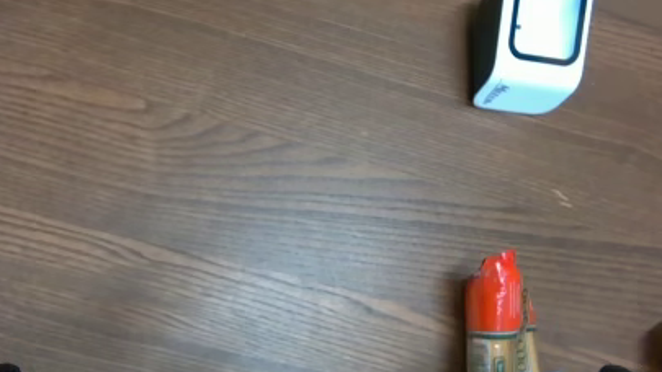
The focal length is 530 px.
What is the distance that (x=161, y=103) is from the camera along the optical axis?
46.5 centimetres

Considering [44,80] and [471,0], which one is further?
[471,0]

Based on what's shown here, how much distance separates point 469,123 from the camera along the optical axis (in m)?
0.538

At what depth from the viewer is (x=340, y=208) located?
48.1 cm

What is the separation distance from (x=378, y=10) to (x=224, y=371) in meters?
0.375

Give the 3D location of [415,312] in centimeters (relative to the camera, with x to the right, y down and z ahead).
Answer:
(7.5, 11.3, 47.2)

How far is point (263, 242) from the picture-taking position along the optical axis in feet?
1.492

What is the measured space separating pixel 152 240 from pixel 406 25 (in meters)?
0.327

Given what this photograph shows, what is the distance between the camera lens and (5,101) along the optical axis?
1.415 ft

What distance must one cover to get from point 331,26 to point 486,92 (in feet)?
0.532

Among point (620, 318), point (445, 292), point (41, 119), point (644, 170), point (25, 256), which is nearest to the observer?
point (25, 256)

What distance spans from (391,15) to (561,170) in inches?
9.16

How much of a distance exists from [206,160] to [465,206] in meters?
0.245

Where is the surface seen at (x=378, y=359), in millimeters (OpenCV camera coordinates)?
(40, 150, 453)

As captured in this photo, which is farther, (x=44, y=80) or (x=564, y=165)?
(x=564, y=165)

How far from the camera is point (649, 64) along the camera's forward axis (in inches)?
24.24

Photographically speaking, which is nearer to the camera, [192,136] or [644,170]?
[192,136]

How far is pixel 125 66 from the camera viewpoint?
465 millimetres

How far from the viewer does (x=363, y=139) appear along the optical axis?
0.504 m

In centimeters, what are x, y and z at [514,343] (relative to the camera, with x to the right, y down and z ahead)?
(14.9, 12.9, 43.6)

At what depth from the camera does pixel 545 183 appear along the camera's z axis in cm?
54.1

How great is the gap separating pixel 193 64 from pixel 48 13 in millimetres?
134

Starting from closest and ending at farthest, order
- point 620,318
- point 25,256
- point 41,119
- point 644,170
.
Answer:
point 25,256, point 41,119, point 620,318, point 644,170
